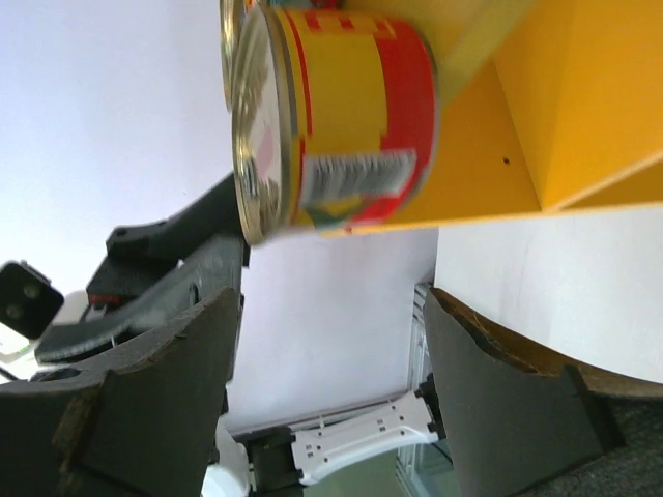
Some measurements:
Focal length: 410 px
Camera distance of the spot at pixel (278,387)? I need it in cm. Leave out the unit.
85.2

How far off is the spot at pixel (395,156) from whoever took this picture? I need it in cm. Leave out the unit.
10.8

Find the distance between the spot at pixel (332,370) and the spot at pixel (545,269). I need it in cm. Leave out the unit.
51.3

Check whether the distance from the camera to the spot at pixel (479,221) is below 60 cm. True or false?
true

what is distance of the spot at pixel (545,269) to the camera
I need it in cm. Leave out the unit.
52.4

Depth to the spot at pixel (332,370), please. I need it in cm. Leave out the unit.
88.2

